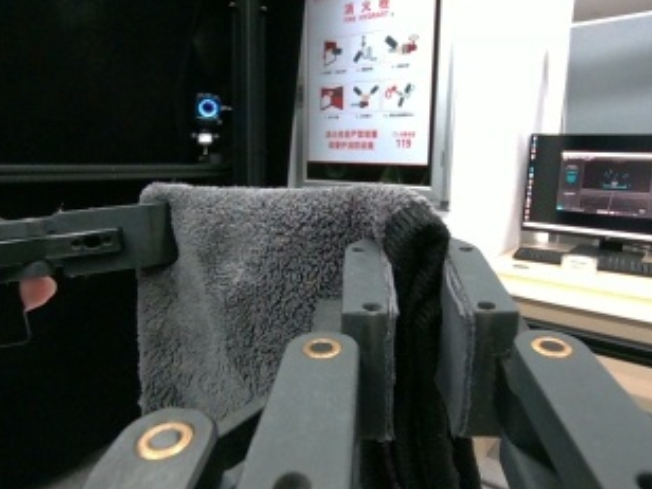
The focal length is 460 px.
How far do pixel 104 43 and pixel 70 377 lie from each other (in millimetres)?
963

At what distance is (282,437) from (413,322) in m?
0.047

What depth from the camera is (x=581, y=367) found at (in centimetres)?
6.1

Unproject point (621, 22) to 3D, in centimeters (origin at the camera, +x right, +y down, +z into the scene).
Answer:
(107.8, -81.3, 157.7)

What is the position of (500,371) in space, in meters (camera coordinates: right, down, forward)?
(0.028, 0.021, 0.072)

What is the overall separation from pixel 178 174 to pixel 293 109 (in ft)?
1.335

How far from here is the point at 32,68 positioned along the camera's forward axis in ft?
3.846

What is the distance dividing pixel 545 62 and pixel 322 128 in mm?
890

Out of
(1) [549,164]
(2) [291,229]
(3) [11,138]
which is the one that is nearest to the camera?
(2) [291,229]

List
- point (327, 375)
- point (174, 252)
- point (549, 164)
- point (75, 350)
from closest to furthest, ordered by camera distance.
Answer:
point (327, 375)
point (174, 252)
point (75, 350)
point (549, 164)

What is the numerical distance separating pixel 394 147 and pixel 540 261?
611 millimetres

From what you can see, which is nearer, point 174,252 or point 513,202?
point 174,252

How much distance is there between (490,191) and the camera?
1472mm

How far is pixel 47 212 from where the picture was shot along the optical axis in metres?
1.244

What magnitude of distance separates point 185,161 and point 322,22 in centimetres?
68.3

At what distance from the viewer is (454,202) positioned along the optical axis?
1379 mm

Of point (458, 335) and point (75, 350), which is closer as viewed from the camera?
point (458, 335)

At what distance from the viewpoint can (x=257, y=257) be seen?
0.145m

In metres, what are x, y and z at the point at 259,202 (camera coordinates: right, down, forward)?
(-0.022, -0.014, 0.155)

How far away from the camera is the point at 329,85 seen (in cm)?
163.6

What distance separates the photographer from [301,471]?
4.7 centimetres

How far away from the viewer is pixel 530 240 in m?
1.721

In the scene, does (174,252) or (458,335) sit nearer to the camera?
(458,335)
